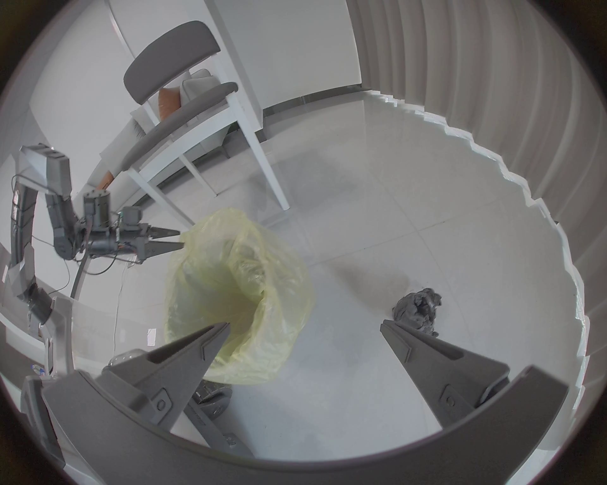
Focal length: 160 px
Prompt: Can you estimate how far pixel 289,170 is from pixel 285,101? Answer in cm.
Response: ~130.4 cm

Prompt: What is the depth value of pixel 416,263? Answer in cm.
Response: ~38.8 cm

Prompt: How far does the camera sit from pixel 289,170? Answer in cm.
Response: ~76.0 cm

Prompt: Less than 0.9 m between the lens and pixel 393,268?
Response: yes

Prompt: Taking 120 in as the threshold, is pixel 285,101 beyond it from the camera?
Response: no

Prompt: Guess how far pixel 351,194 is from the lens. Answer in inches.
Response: ~22.7 in

